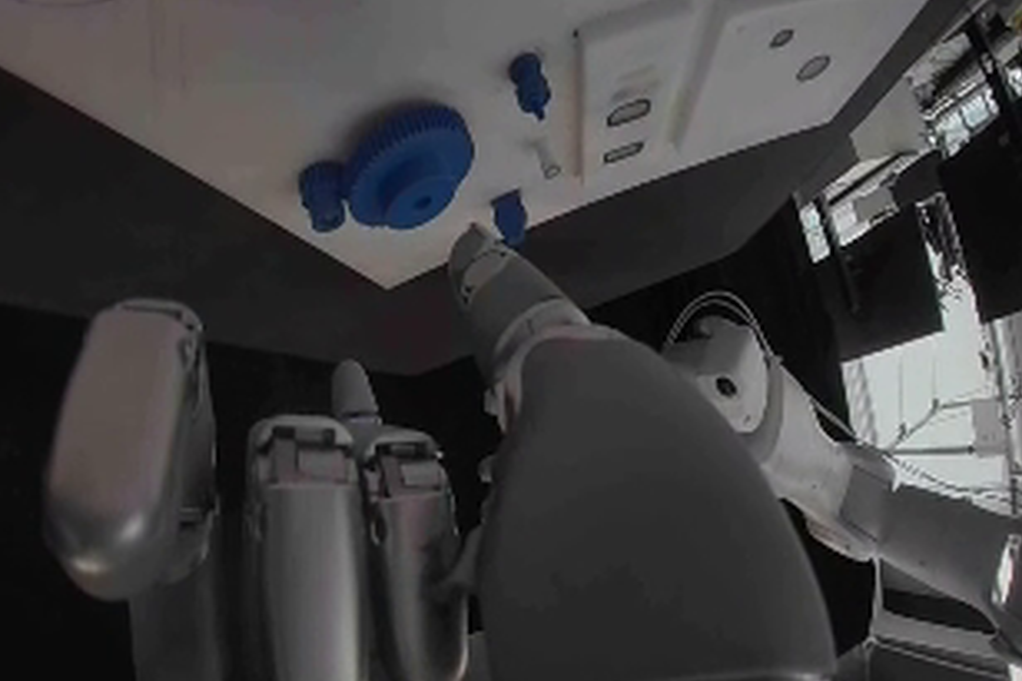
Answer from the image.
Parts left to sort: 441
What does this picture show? A grey robotic hand reaches toward a white surface that holds a large blue gear and several smaller blue parts.
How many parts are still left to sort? 441 parts
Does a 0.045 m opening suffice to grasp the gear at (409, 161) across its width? no
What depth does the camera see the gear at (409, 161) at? around 0.183 m
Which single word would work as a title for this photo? Robotics
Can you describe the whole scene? A grey mechanical hand fills the foreground, with one digit close to a pale surface holding blue plastic parts, including a large toothed gear. A light-coloured robot arm with cables is visible on the right. The background is mostly dark, with bright areas along the right side.
